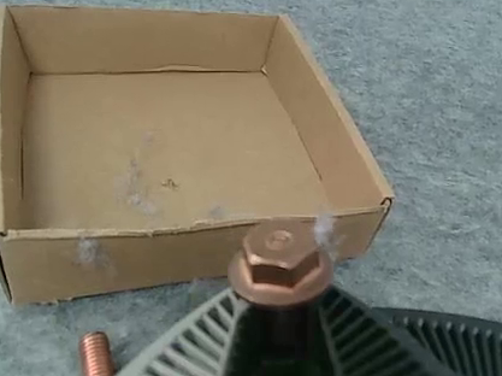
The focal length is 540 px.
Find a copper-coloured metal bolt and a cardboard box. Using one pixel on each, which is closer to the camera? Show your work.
Copper-coloured metal bolt: at (281, 269), depth ≈ 11.0 cm
Cardboard box: at (149, 133), depth ≈ 26.9 cm
Depths: 11.0 < 26.9
Answer: copper-coloured metal bolt
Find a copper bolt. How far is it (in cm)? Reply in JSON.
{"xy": [94, 345], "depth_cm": 17.5}
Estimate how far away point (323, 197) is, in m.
0.26
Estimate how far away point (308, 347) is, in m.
0.12
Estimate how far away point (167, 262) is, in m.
0.19
